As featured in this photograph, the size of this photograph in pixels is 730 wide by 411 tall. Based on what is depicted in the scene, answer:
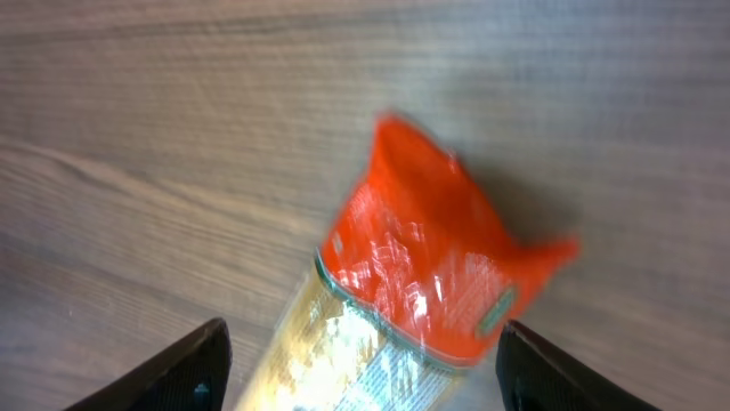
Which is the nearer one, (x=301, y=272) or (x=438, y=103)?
(x=438, y=103)

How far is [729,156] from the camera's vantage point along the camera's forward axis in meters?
0.134

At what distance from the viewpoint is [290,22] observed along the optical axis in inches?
6.74

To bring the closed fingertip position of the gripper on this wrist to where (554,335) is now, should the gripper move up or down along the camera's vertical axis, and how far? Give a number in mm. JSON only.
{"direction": "down", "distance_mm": 25}

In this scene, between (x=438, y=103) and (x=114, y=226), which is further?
(x=114, y=226)

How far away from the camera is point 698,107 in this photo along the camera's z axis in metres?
0.133

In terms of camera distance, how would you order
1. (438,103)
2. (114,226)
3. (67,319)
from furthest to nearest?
(67,319) > (114,226) > (438,103)

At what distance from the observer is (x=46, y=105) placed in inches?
9.03

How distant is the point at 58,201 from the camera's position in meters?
0.246

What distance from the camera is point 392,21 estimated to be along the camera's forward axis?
0.518ft

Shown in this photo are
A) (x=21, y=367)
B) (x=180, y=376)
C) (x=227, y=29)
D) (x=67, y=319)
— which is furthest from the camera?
(x=21, y=367)

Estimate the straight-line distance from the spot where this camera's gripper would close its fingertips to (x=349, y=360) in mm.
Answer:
70

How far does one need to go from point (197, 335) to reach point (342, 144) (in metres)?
0.115

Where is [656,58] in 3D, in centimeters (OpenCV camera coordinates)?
(10.8, -5.3, 13.4)

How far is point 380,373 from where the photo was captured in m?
0.153

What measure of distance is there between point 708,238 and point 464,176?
95 mm

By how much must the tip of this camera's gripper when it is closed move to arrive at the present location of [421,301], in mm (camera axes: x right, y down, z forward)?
(22, 2, 43)

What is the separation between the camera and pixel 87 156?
22.9cm

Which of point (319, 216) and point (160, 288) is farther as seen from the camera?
point (160, 288)

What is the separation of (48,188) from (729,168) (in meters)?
0.363

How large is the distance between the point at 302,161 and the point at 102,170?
0.454 feet

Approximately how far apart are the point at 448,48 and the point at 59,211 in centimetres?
26.8

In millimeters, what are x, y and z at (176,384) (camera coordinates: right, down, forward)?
(-35, 34, 69)

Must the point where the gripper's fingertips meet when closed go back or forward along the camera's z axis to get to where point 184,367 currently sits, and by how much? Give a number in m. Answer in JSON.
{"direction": "back", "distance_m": 0.023}

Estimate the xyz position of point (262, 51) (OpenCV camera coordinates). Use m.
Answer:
(-0.048, -0.073, 0.178)

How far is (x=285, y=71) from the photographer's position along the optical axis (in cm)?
17.7

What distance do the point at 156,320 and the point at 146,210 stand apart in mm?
75
